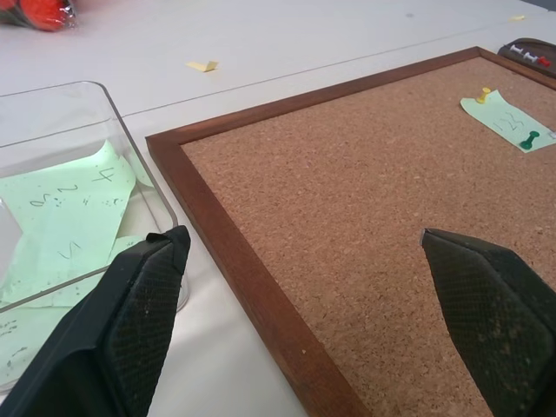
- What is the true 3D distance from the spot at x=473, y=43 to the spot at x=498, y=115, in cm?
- 21.4 cm
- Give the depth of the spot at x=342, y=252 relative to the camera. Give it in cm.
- 19.1 cm
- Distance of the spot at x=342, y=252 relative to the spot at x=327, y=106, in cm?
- 15.4 cm
